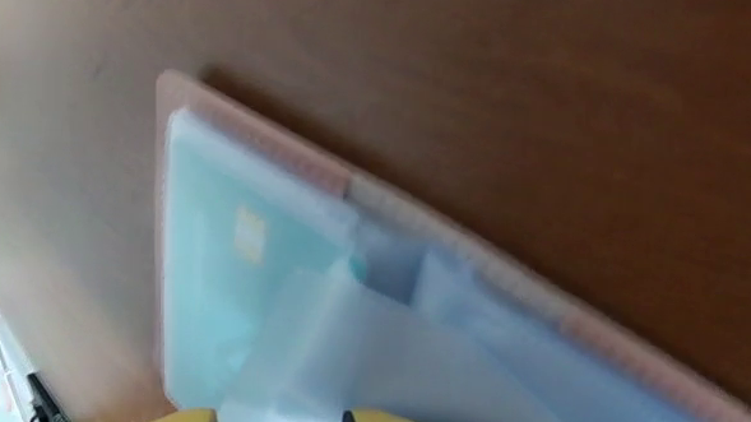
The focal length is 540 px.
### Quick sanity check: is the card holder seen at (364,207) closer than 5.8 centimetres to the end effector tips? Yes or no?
yes

